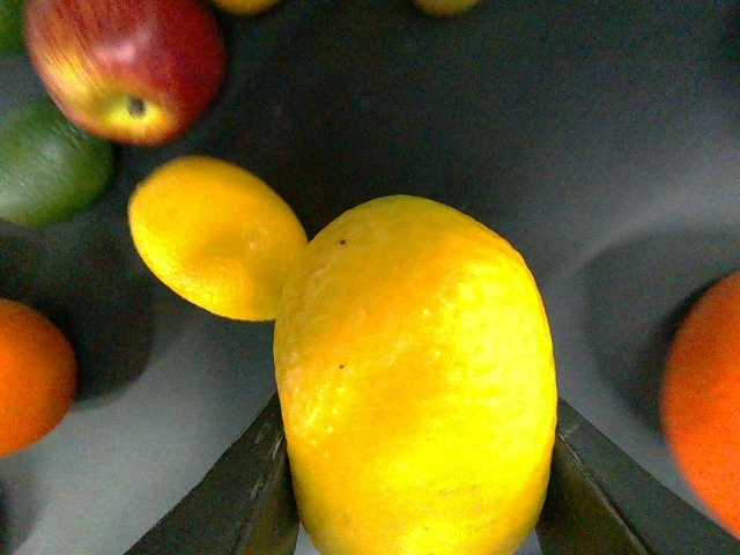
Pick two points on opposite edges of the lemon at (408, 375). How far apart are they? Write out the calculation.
Actual span ≈ 4.7 cm
Opposite edges: (275, 375), (555, 375)
Apparent span = 555 - 275 = 280 px
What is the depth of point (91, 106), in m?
0.19
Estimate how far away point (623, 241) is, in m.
0.19
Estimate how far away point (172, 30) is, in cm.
18.3
